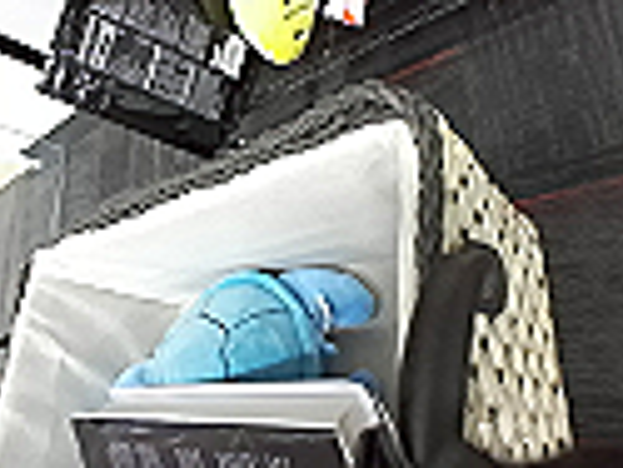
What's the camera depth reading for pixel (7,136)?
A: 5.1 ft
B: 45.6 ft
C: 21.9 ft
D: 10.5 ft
A: 5.1 ft
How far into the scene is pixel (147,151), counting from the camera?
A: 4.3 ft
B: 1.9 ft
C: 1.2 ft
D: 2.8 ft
A: 4.3 ft
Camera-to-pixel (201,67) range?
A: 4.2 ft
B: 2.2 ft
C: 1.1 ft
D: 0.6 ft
B: 2.2 ft
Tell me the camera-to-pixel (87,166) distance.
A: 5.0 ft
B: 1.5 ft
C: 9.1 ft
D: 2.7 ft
A: 5.0 ft
